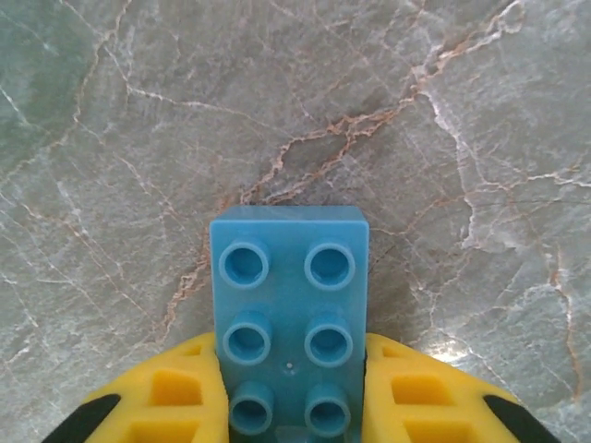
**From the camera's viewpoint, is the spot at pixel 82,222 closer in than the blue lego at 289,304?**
no

